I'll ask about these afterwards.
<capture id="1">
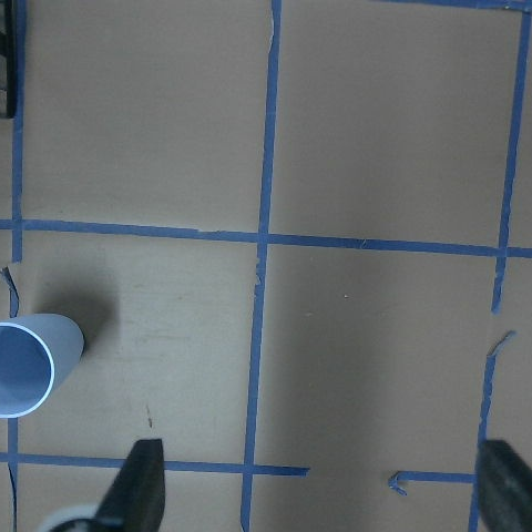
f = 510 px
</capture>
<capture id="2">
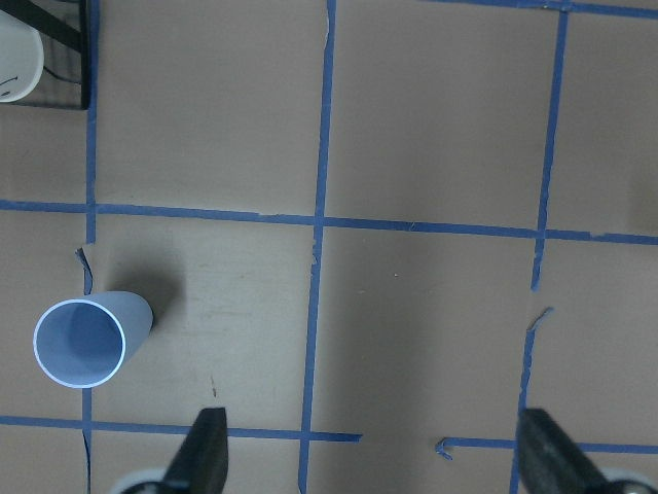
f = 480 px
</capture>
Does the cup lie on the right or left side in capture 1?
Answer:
left
